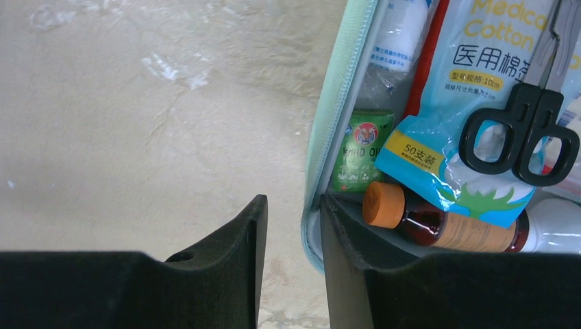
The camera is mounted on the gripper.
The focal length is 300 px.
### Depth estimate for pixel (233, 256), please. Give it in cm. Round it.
around 7 cm

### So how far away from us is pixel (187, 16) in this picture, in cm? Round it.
around 19 cm

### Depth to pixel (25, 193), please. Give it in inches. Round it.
around 10 in

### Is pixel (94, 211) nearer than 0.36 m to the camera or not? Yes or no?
yes

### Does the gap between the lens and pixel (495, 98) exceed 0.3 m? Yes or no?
no

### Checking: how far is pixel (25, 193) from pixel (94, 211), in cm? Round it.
around 6 cm

